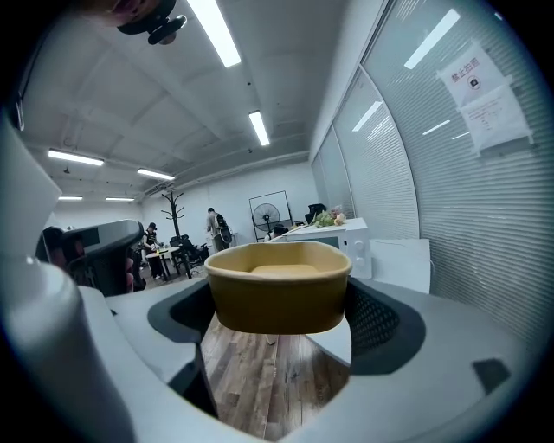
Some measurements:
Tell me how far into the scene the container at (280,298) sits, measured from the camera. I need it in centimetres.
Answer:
7.8
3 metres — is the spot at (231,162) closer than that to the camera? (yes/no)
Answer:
no
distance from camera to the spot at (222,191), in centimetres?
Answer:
493.9
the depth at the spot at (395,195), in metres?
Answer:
1.075
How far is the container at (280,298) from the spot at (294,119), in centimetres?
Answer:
470.7
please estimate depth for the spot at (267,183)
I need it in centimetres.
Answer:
474.5
